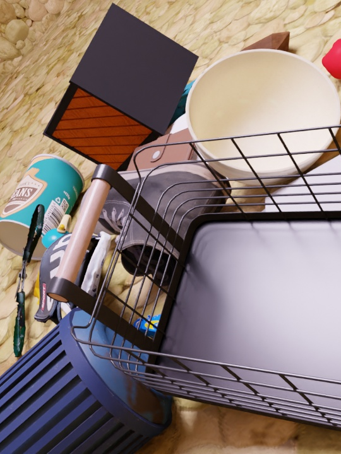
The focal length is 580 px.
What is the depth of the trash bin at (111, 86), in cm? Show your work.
Opposite edges: (160, 31), (90, 160)
Actual size parallel to the image plane ≈ 21.4 cm
Apparent size = sqrt((160 - 90)^2 + (160 - 31)^2) = 147 px
Distance = focal length * actual size / apparent size = 580 * 21.4 / 147 = 84.4 cm
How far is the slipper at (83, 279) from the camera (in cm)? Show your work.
Opposite edges: (71, 233), (45, 322)
Actual size parallel to the image plane ≈ 10.4 cm
Apparent size = sqrt((71 - 45)^2 + (322 - 233)^2) = 93 px
Distance = focal length * actual size / apparent size = 580 * 10.4 / 93 = 64.9 cm
